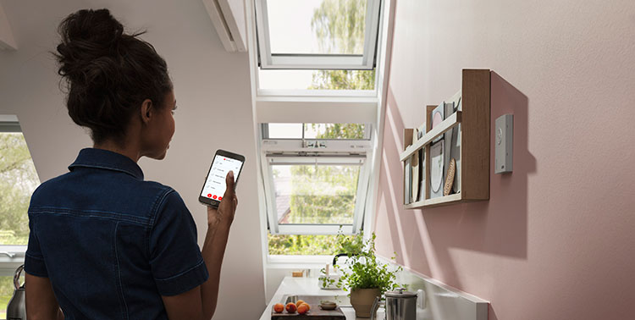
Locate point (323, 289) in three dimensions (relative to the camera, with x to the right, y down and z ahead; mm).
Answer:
(39, 804, 3279)

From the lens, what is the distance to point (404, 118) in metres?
2.59

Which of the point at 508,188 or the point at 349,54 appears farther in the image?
the point at 349,54

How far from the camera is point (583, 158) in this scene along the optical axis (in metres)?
0.82

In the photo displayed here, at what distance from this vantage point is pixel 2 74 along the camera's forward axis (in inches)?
118

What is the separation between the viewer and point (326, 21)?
343 centimetres

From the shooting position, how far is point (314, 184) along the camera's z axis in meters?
4.14

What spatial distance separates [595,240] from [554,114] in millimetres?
248

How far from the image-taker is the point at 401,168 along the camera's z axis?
2650 millimetres

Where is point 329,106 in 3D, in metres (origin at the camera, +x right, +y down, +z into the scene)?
(0.08, -0.35, 3.42)

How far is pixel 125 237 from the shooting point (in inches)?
32.4

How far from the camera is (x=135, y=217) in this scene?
82cm

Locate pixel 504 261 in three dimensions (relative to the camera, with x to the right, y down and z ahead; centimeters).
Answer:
(42, 23, 119)

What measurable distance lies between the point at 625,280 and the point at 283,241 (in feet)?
12.5

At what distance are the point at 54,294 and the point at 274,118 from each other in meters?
2.54

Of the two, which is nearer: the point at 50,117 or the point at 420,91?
the point at 420,91

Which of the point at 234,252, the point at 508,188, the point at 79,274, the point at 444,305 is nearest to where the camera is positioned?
the point at 79,274

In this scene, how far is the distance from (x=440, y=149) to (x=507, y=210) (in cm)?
48

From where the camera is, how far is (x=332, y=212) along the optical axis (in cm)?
429

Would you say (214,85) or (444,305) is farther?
(214,85)

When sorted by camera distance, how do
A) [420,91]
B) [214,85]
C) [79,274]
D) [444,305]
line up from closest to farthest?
[79,274] → [444,305] → [420,91] → [214,85]

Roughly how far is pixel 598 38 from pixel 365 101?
269cm

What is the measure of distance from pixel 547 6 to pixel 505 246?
52 centimetres
